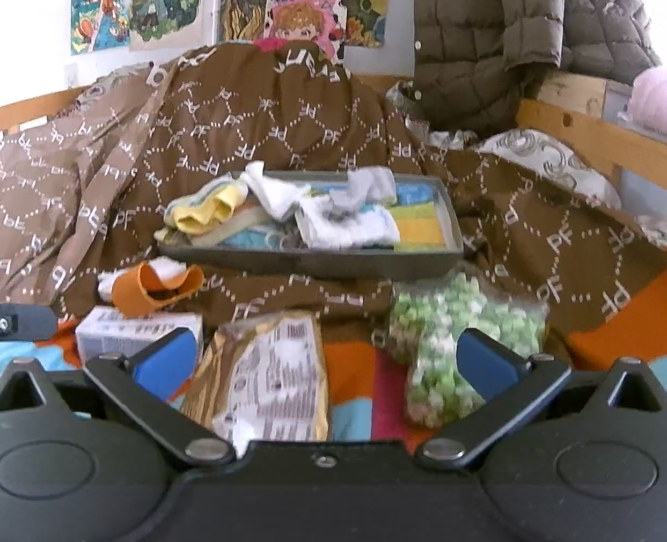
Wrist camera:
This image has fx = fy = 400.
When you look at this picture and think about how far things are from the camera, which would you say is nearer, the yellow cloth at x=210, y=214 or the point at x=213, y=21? I'd say the yellow cloth at x=210, y=214.
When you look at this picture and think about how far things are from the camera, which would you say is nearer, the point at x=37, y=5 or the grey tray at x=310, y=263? I'd say the grey tray at x=310, y=263.
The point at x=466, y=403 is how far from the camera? Roughly 320 millimetres from the viewpoint.
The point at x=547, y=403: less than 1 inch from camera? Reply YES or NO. NO
